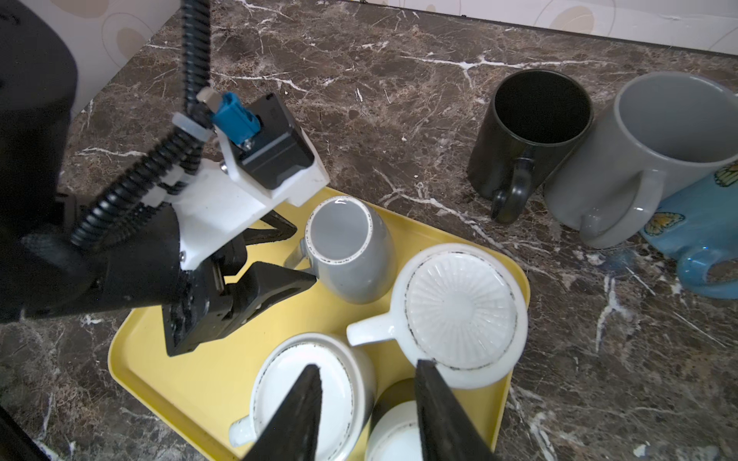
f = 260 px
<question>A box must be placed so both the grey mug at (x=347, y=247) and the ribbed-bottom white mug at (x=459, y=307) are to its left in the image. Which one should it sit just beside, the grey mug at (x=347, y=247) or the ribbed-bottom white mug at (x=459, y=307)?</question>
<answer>the ribbed-bottom white mug</answer>
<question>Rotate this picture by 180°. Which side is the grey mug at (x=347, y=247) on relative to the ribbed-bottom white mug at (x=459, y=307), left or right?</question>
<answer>right</answer>
